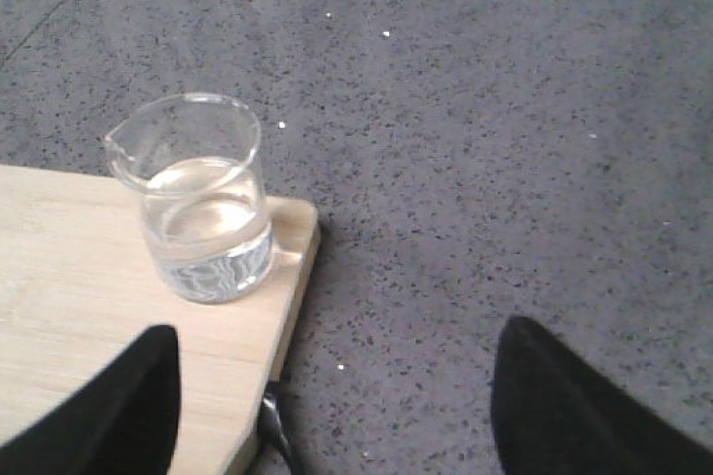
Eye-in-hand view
teleop check: sideways distance from claw to the cutting board near (27, 278)? A rough figure will do.
Answer:
It's 118 millimetres left.
How far away along the pointing direction is the cutting board near (27, 278) from the gripper fingertips? A rough figure will do.
Answer:
Roughly 129 millimetres.
